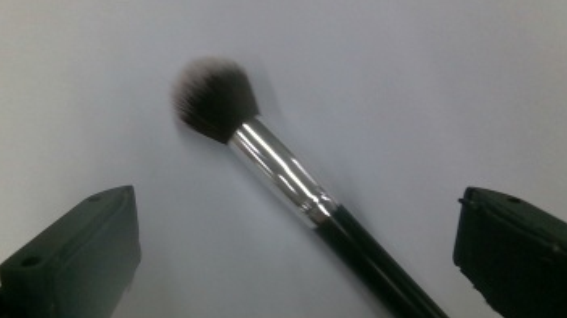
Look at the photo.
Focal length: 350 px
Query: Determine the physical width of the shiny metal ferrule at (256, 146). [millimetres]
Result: 16 mm.
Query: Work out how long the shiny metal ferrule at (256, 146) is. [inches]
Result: 2.0 in.
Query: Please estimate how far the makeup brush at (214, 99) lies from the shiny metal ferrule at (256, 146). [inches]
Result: 1.0 in.
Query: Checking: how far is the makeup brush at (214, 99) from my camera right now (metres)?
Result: 0.139 m.
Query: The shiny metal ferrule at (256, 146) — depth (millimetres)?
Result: 143 mm.
